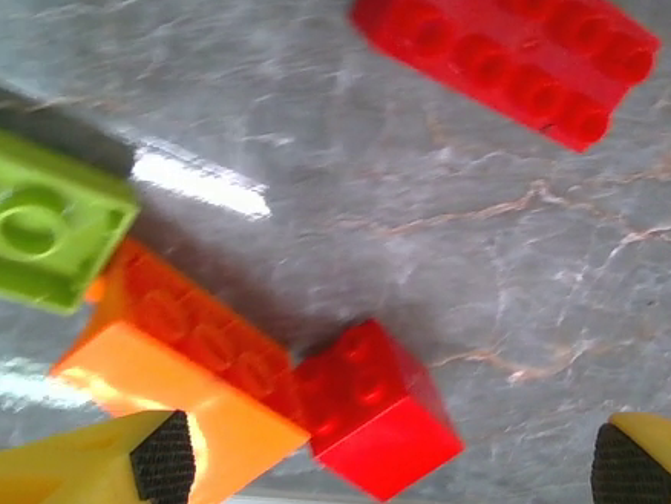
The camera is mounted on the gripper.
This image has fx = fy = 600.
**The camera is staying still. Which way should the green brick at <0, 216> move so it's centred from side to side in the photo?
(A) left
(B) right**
(B) right

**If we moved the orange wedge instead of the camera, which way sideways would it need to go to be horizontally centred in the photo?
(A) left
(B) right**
(B) right

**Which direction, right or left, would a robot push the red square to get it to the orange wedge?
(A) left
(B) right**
(A) left

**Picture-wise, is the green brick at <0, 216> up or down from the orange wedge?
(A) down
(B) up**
(B) up

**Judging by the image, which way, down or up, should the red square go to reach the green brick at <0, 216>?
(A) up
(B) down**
(A) up

